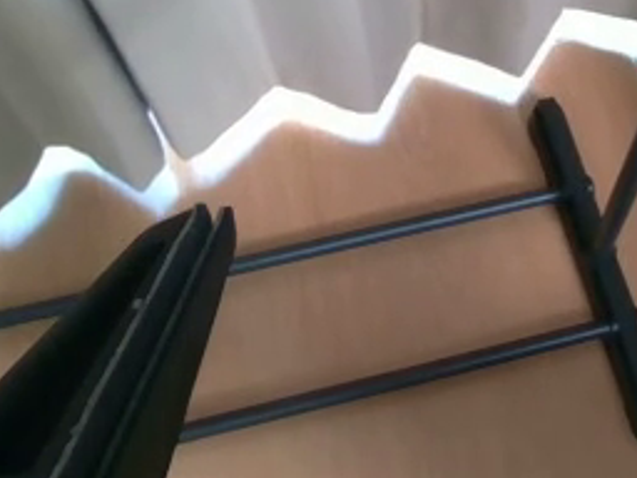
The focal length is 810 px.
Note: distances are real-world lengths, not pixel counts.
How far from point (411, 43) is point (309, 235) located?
0.25 meters

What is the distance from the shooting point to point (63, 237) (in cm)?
98.1

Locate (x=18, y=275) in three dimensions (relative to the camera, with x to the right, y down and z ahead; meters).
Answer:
(-0.319, 0.040, 0.965)

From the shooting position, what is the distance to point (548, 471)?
0.78m

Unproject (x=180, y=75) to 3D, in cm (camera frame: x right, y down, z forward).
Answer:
(-13.3, -16.4, 86.7)

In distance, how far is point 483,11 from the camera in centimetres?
90.3

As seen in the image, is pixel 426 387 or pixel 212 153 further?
pixel 212 153

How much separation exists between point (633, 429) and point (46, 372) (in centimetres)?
73.8

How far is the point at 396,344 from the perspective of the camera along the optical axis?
0.87m

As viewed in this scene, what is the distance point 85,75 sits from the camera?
810 mm

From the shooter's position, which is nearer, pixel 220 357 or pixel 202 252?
pixel 202 252

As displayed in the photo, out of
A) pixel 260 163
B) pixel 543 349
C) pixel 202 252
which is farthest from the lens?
pixel 260 163

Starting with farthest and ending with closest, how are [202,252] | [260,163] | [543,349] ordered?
[260,163]
[543,349]
[202,252]

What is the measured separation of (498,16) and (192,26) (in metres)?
0.33

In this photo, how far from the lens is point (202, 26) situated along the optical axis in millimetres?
838

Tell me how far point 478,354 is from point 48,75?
492 millimetres

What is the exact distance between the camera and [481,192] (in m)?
0.94

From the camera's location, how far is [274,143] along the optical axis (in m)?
1.01

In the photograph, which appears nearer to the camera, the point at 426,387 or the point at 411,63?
the point at 426,387

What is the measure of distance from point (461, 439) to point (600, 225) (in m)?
0.26

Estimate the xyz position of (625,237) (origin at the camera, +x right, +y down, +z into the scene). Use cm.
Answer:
(34.7, -0.3, 88.6)

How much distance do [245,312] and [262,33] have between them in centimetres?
29.7

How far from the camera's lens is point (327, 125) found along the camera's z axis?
100.7 cm
